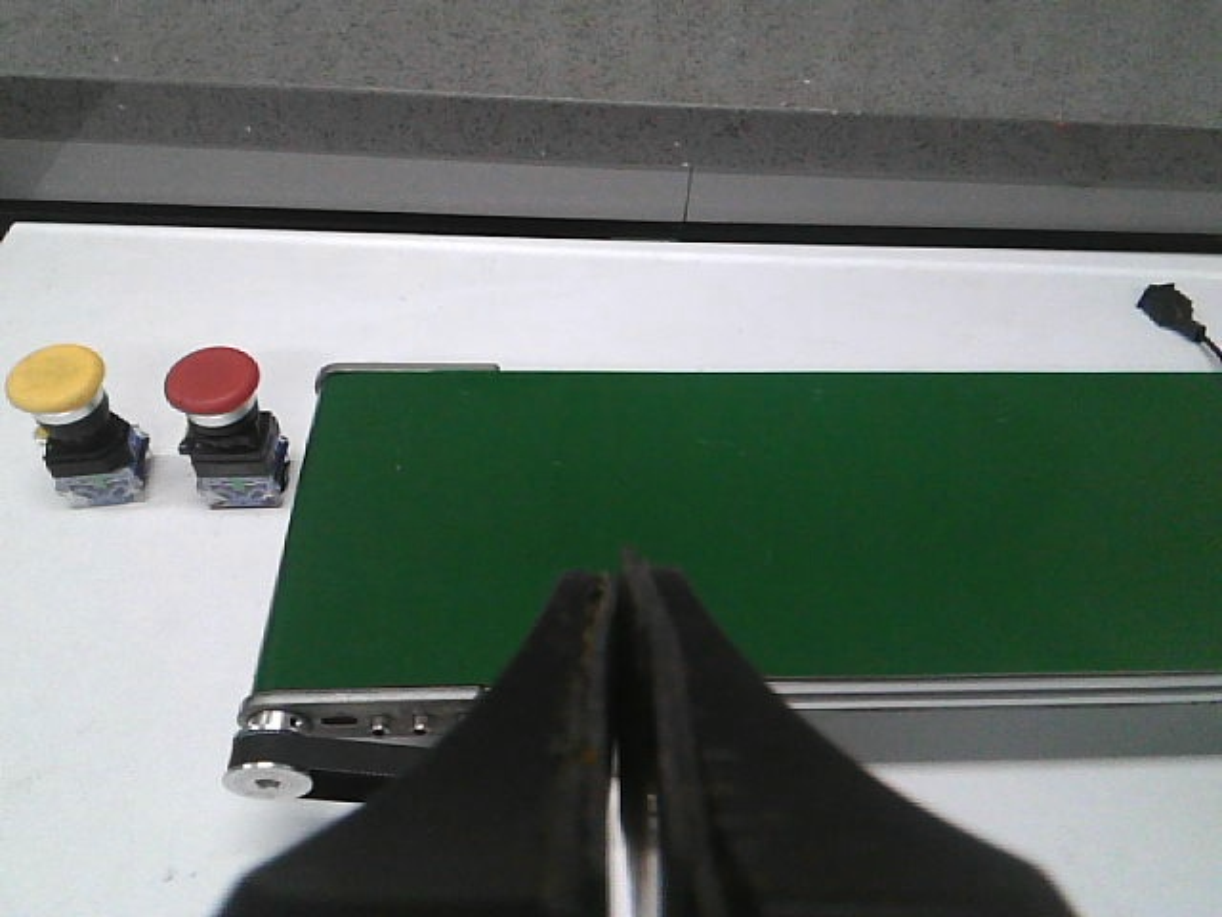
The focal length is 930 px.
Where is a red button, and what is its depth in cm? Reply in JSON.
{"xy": [214, 381], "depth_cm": 39.9}
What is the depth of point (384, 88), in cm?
52.1
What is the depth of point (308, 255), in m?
0.572
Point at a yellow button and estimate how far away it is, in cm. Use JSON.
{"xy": [58, 381], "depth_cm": 39.3}
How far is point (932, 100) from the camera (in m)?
0.541
